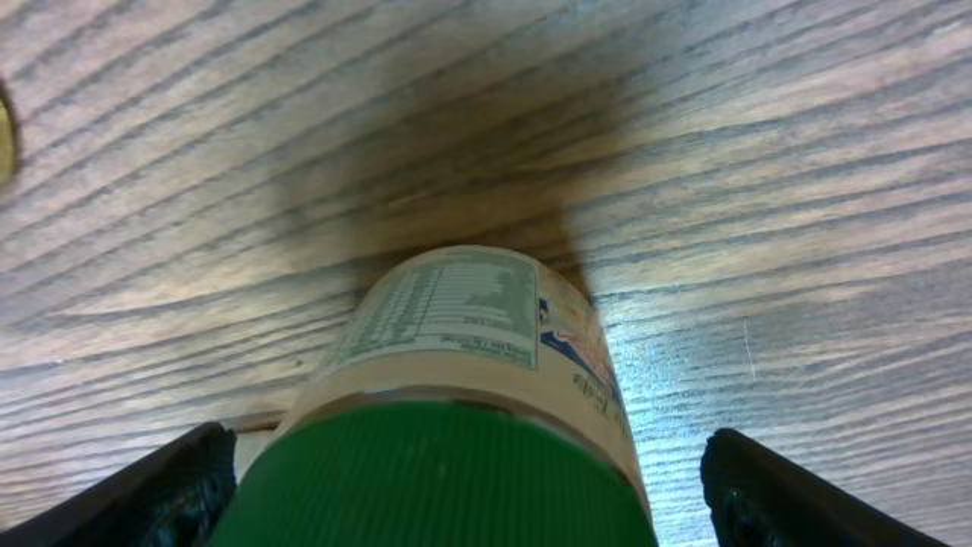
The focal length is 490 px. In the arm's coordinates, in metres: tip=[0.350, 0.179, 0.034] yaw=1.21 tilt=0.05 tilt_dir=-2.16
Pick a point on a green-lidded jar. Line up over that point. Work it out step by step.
Green-lidded jar: at (453, 441)
Spot straight below the gripper: (490, 339)
Error right in the image ~ -0.001 m
Error up in the image ~ 0.029 m (measured parallel to the ground, though from here the point appears below the landing spot)
Image right, in the arm's axes = (cos(yaw), sin(yaw)) = (cos(1.21), sin(1.21)) = (0.353, 0.936)
Image up, in the arm's axes = (-sin(yaw), cos(yaw)) = (-0.936, 0.353)
Move = error right * image right + error up * image up = -0.001 * (0.353, 0.936) + 0.029 * (-0.936, 0.353) = (-0.027, 0.009) m
Target = tip + move = (0.350, 0.179) + (-0.027, 0.009) = (0.323, 0.188) m
Distance to move = sqrt((-0.027)**2 + 0.009**2) = 0.028 m
Lined up before the move (within 0.02 m)? 0.028 >= 0.02, so no
